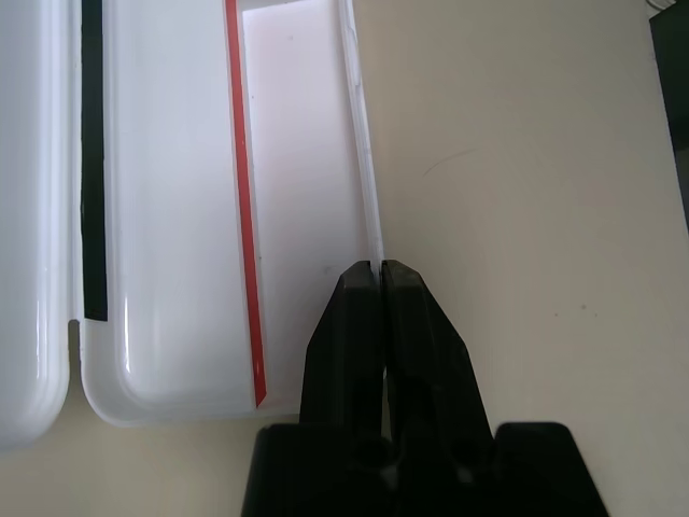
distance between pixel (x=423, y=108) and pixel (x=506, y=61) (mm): 31
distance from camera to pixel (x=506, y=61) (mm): 140
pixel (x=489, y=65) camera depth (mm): 140
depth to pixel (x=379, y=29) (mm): 149
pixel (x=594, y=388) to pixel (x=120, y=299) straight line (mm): 138
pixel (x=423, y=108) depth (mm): 141
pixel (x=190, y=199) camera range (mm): 131
